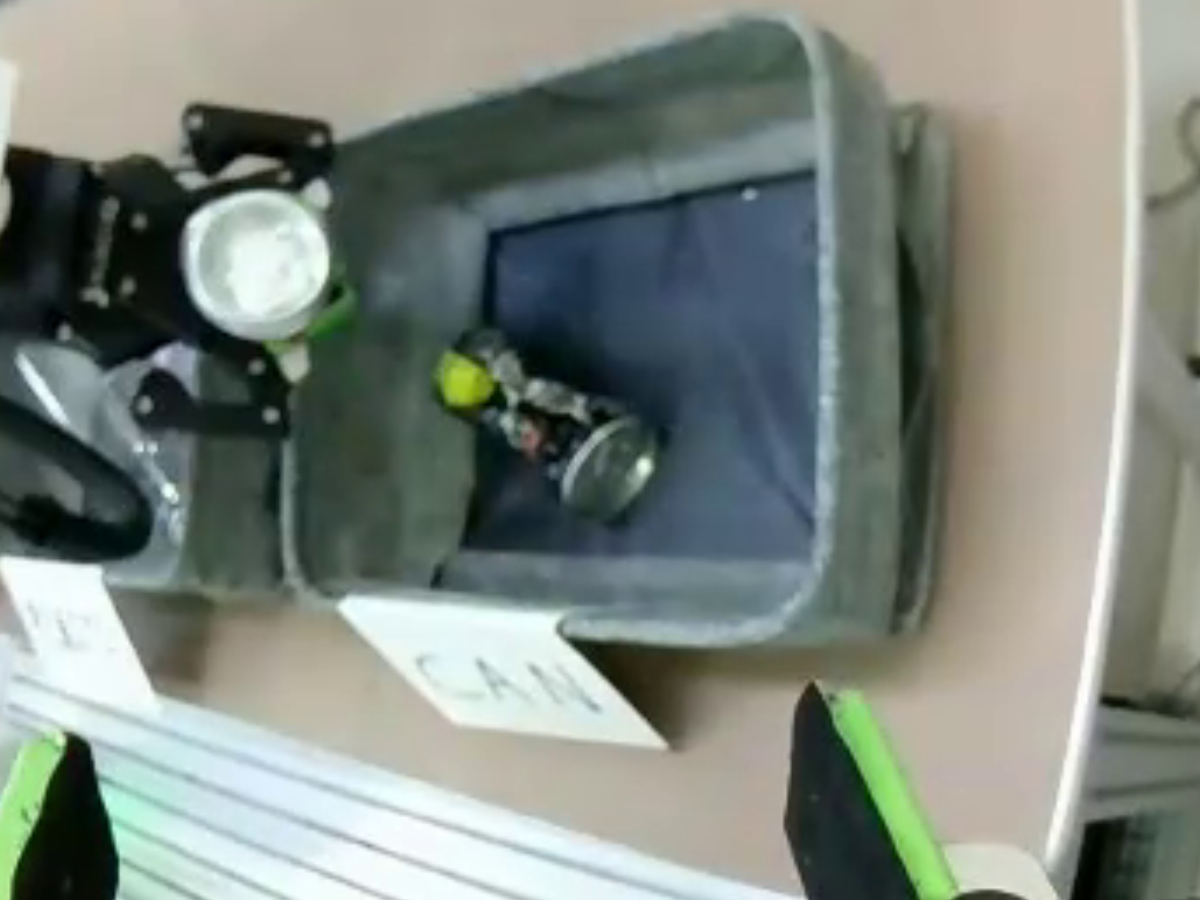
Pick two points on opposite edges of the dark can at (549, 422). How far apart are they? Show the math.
Actual span ≈ 11.3 cm
Edge pixels: (453, 350), (643, 493)
Apparent span = √((643 - 453)² + (493 - 350)²) = 238 px
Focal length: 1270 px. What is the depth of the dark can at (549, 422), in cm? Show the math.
Depth = focal length · actual span / apparent span = 1270 · 11.3 / 238 = 60.3 cm
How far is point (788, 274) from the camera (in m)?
0.526
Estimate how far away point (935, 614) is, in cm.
45.7
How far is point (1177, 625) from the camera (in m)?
1.038
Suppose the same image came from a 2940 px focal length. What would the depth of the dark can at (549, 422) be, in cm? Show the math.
Depth = focal length · actual span / apparent span = 2940 · 11.3 / 238 = 139.6 cm
